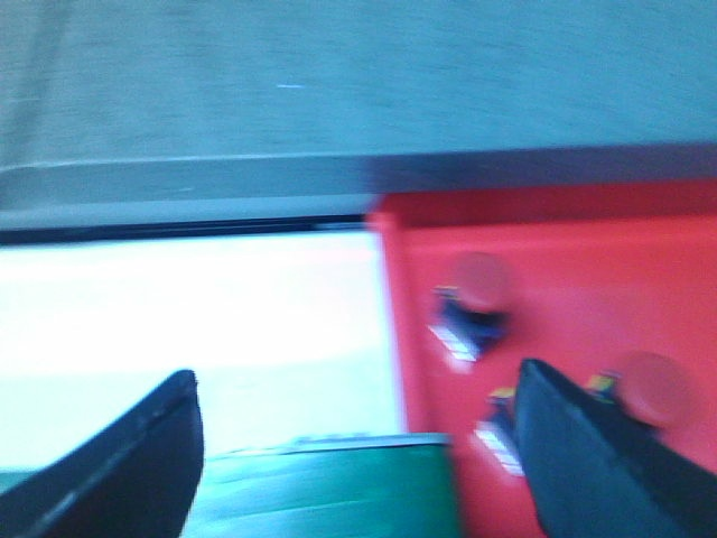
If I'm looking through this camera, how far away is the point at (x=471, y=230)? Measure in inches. ~16.3 in
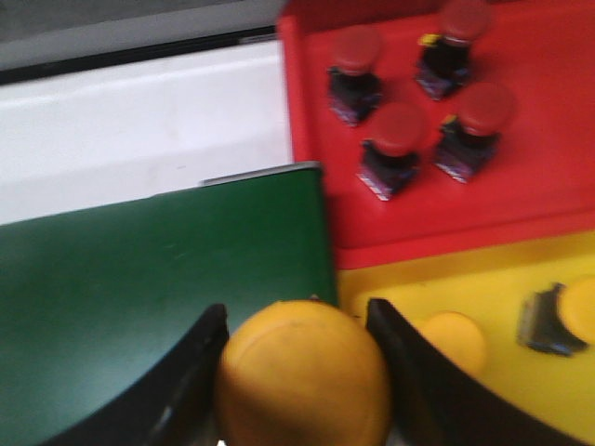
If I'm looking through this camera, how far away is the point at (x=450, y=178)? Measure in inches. ~14.0 in
